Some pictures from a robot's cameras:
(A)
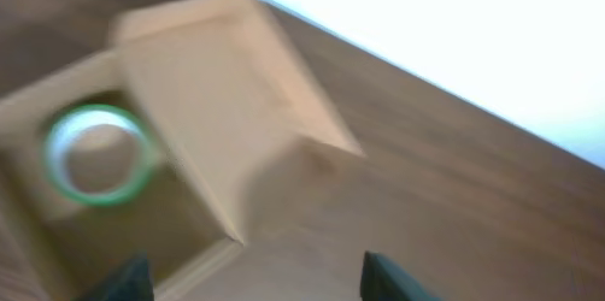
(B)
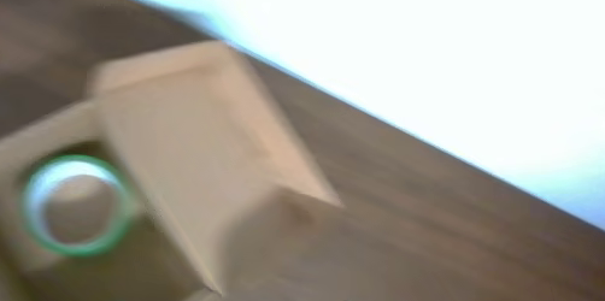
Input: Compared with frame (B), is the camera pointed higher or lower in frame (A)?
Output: lower
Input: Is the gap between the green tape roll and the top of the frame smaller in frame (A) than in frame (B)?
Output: yes
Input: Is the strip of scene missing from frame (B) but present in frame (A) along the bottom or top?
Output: bottom
